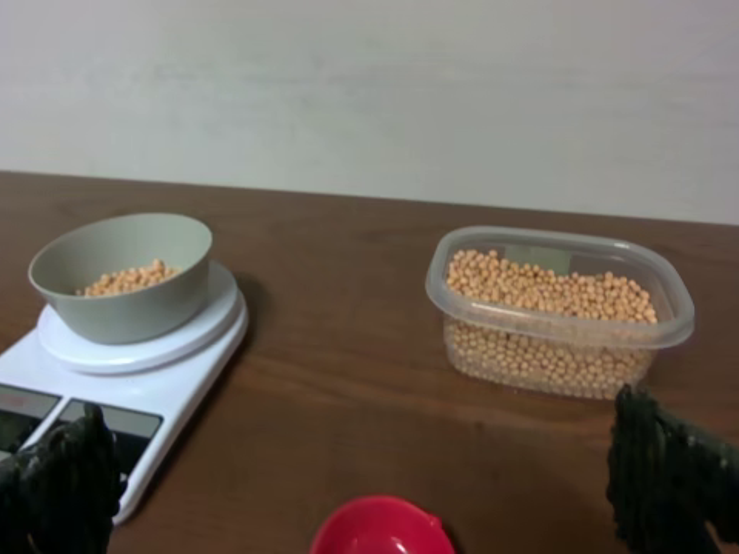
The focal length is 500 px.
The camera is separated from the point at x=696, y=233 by 0.558 m.
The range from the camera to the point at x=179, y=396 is 0.307 m.
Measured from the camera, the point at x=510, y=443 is 0.306 m away.
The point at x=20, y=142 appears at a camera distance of 0.702 m.
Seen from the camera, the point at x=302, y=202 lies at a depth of 0.624 m.
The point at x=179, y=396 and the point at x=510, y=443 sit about 0.206 m from each other.
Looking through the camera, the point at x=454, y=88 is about 0.560 m away.
